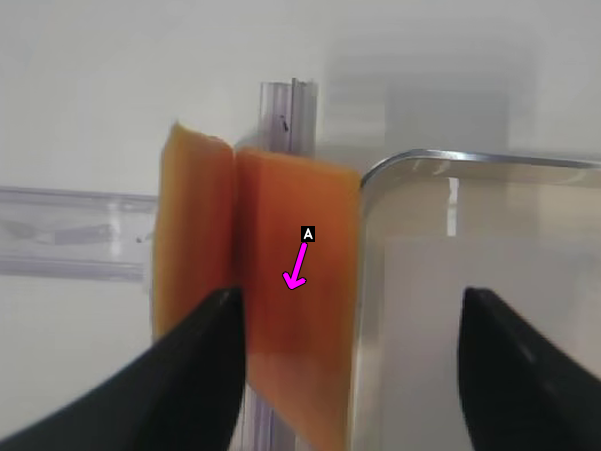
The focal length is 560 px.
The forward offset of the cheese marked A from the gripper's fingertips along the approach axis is 1.8 inches.
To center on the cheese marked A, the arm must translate left.
